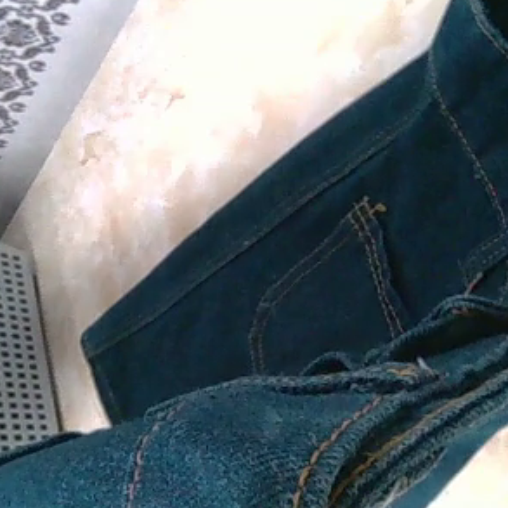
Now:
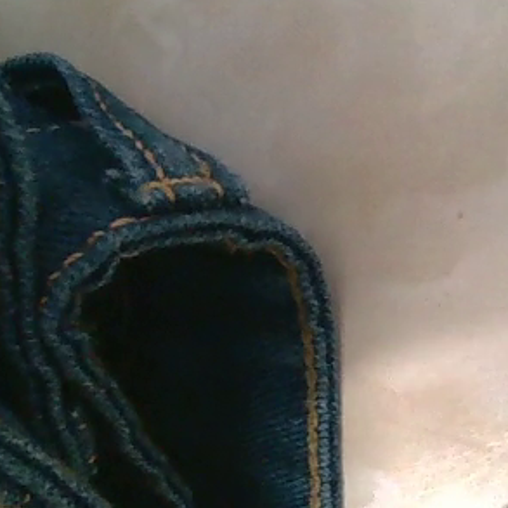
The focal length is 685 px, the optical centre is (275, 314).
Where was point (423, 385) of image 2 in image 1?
out of view
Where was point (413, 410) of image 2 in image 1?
out of view
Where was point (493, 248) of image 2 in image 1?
out of view
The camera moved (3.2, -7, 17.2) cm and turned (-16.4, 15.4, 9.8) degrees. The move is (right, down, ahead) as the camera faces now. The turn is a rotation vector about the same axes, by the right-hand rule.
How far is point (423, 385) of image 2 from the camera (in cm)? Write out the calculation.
In image 1: out of view, so can't triangulate
Depth by eye ≈ 8.8 cm
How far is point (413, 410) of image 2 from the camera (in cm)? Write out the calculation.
In image 1: out of view, so can't triangulate
Depth by eye ≈ 9.0 cm
